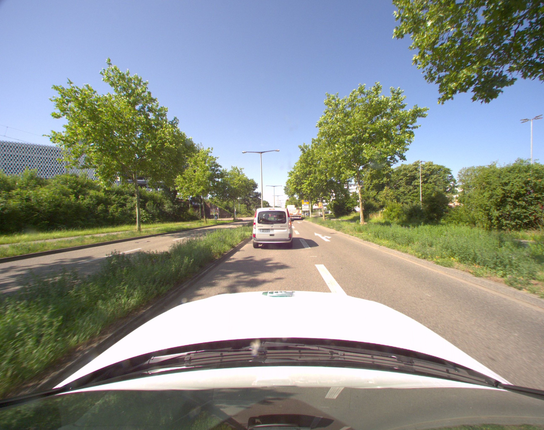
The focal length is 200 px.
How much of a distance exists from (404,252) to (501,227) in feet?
36.0

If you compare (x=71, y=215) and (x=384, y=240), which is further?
(x=71, y=215)

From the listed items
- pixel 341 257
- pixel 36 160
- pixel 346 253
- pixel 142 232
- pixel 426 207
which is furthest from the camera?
pixel 36 160

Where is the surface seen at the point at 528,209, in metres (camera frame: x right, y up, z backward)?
(13.25, 0.25, -10.67)

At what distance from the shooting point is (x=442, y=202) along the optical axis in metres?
17.6

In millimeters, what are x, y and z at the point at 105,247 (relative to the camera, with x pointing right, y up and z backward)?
(-8585, -1657, -10230)

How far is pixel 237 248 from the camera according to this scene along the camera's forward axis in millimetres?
8840

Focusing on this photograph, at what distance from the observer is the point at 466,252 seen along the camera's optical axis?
5.26 metres

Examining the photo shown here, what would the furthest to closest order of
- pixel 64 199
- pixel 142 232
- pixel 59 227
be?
pixel 64 199
pixel 59 227
pixel 142 232

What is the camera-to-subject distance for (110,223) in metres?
26.8

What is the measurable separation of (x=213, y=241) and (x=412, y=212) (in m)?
21.7

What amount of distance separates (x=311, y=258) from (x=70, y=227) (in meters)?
25.8

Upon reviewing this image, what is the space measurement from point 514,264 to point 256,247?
23.7 feet

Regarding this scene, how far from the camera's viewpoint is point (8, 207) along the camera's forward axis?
16613mm

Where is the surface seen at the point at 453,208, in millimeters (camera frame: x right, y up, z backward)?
(13567, 402, -15588)

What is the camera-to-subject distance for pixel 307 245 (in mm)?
9259

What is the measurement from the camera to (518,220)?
36.2ft

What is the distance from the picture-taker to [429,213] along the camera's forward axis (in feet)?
60.7

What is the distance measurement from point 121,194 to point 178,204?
9.13m

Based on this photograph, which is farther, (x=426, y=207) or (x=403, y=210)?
(x=403, y=210)

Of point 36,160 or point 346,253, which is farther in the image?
point 36,160

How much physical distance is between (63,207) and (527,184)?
36.0m

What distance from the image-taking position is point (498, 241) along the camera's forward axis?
6.66m
